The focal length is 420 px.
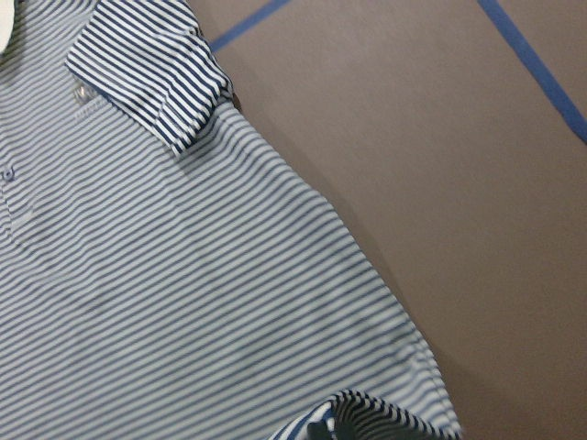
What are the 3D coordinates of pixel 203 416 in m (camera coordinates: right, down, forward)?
(-0.061, 0.133, 0.284)

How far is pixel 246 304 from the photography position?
28.8 cm

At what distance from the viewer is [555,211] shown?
252 millimetres

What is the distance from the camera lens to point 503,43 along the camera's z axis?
276 mm

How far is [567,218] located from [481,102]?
8.9 centimetres

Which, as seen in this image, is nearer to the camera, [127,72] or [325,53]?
[325,53]

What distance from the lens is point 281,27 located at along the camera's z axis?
32.3 cm

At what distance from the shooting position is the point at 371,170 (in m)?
0.287

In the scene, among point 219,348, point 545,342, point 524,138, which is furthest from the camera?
point 219,348

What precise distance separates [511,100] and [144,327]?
295 millimetres

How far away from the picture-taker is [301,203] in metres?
0.284

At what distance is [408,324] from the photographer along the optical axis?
0.253m

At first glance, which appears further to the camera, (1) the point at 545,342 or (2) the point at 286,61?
(2) the point at 286,61

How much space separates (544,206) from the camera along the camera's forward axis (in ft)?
0.834

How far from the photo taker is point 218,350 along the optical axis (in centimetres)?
28.7

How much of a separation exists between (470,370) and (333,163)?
0.512 ft

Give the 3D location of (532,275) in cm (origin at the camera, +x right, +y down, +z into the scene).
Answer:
(14.0, 3.4, 25.0)

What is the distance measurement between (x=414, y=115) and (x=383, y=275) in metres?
0.109

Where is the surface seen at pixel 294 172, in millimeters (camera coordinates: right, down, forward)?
(0, -32, 292)

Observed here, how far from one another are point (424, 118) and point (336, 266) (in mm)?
115

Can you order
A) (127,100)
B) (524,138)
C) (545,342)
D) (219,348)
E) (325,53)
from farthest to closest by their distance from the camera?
(127,100) → (325,53) → (219,348) → (524,138) → (545,342)

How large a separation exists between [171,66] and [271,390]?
0.246 m

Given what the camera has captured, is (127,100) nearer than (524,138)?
No
